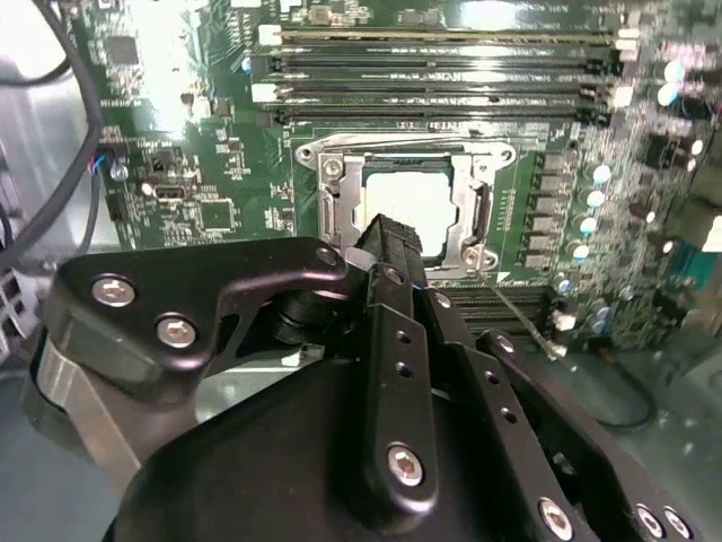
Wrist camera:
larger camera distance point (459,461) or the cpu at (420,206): the cpu at (420,206)
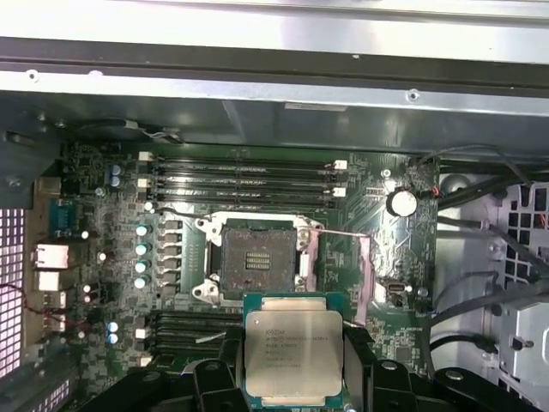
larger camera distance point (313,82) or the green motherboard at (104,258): the green motherboard at (104,258)
